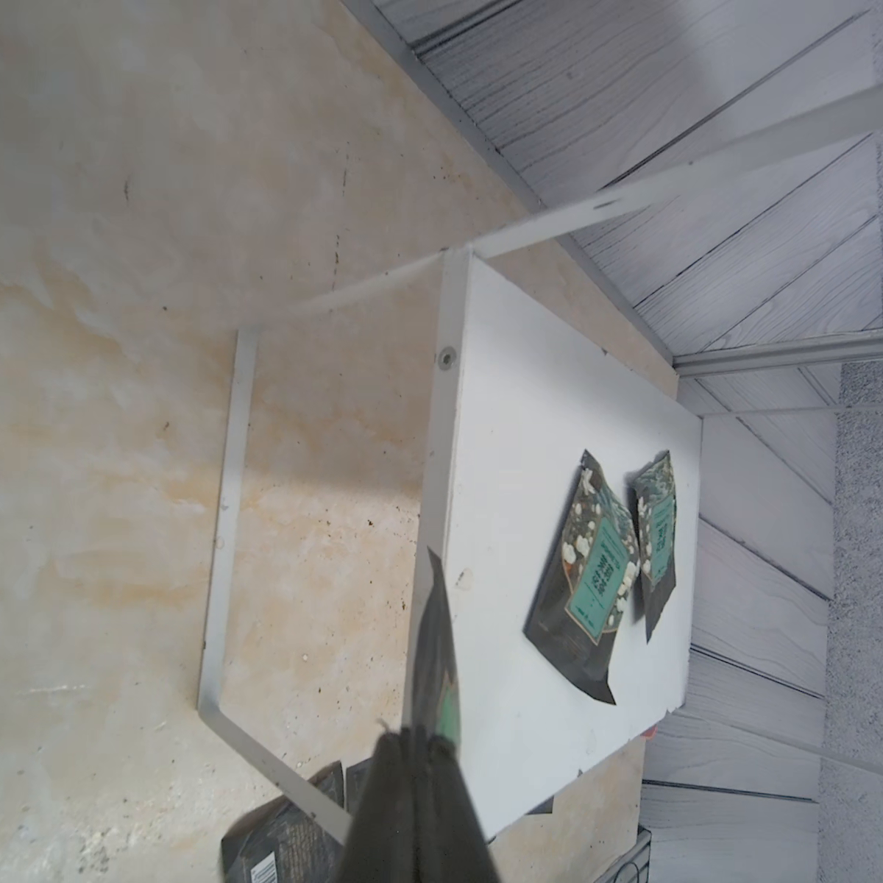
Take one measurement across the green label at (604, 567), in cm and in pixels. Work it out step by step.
Physical span: about 4.5 cm
Edges: (582, 627), (617, 534)
Apparent span = sqrt((617 - 582)^2 + (627 - 534)^2) = 99 px
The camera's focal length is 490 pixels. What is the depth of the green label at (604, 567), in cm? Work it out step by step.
Distance = focal length * physical span / apparent span = 490 * 4.5 / 99 = 22.3 cm
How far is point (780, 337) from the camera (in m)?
0.75
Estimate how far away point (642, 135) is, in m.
0.43
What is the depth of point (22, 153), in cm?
20.8
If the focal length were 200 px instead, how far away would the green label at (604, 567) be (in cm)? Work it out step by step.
Distance = focal length * physical span / apparent span = 200 * 4.5 / 99 = 9.1 cm
